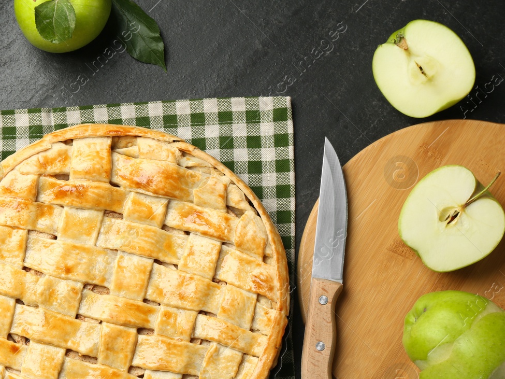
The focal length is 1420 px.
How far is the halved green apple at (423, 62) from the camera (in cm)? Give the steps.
Edges: (384, 96), (464, 43)
Real size ≈ 7.1 cm
Size in pixels = √((464 − 384)² + (96 − 43)²) = 96 px
Depth = focal length × real size / size in pixels = 1420 × 7.1 / 96 = 105.0 cm
